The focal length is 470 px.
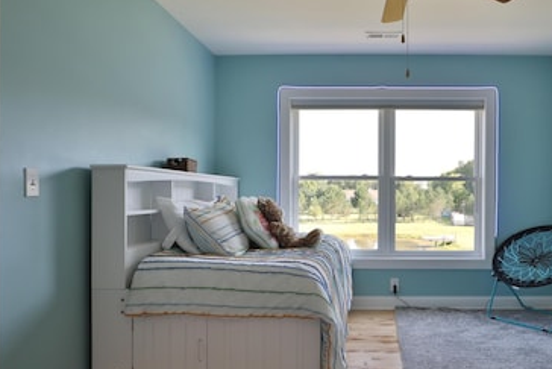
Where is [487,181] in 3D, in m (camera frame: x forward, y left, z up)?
(4.14, -2.00, 0.03)

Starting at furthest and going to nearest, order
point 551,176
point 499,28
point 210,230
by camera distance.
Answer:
point 551,176 → point 499,28 → point 210,230

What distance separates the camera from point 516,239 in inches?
155

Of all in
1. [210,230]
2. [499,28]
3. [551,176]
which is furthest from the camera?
[551,176]

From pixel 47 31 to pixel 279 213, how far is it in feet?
5.66

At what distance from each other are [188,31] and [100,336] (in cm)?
245

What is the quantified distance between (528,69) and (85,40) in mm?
3643

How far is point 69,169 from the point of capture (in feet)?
8.05

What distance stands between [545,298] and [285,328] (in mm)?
2919

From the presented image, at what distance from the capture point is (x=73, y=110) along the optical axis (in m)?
2.50

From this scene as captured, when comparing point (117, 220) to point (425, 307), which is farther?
point (425, 307)

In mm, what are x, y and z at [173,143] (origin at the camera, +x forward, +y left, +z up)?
(3715, 742, 304)

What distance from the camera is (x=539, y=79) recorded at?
407 cm

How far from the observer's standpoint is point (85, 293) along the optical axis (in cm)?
258

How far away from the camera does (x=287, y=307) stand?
231 cm

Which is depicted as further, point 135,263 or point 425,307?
point 425,307

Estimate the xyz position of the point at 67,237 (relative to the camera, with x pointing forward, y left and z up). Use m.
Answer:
(2.45, 0.98, -0.26)

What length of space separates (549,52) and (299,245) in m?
2.93

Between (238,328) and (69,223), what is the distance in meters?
0.96

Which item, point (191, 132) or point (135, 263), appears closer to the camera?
point (135, 263)

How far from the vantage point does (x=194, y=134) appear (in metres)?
4.15

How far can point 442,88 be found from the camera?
421 centimetres

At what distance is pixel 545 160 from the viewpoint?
13.3ft
